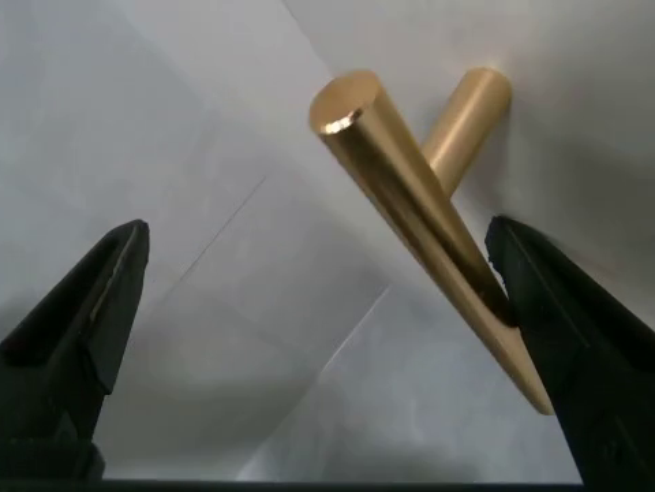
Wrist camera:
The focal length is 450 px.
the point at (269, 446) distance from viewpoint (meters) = 0.867
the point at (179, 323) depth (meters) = 0.639
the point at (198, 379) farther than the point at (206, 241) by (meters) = 0.111
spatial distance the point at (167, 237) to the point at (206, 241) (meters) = 0.056
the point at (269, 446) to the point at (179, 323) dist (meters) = 0.374
